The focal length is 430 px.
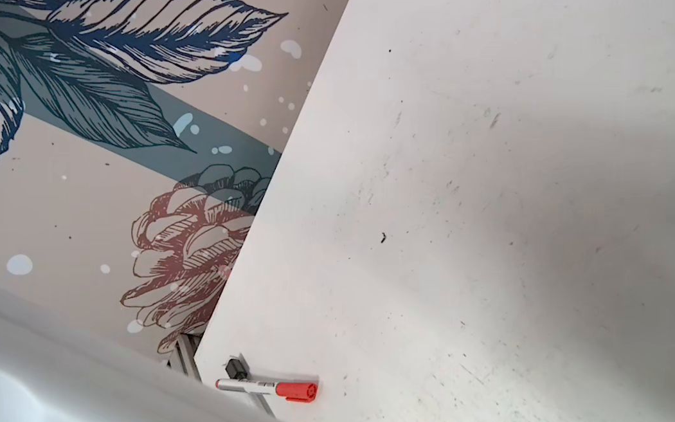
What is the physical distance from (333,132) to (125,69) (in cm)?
24.1

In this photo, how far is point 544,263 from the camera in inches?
8.51

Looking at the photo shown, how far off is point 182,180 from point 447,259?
1.265ft

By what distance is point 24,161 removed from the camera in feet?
1.564

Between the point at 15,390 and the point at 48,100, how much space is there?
477mm

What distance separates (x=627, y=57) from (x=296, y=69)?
414 millimetres

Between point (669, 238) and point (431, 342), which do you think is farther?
point (431, 342)

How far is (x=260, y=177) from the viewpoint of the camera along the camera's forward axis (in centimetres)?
59.0

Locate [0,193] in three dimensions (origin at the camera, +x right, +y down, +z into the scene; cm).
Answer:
(-35.0, -1.3, 47.4)

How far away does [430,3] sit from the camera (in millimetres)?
382

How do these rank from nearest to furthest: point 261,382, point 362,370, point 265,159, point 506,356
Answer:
point 506,356, point 362,370, point 261,382, point 265,159

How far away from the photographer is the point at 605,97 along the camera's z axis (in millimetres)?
225

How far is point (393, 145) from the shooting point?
35.5cm

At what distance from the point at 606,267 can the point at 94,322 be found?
22.15 inches

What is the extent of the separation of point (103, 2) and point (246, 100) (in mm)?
164

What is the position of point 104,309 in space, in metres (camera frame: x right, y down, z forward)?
(-0.290, 0.119, 0.544)

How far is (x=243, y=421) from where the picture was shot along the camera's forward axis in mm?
89

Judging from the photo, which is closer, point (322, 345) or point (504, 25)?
point (504, 25)

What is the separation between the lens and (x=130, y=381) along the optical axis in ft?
0.282

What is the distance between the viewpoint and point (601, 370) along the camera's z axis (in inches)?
6.95

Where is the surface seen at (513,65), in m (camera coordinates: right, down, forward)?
(0.112, -0.084, 0.283)

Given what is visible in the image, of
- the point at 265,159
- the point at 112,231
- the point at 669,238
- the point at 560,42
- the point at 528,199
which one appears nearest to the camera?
the point at 669,238

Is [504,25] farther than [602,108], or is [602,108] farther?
[504,25]
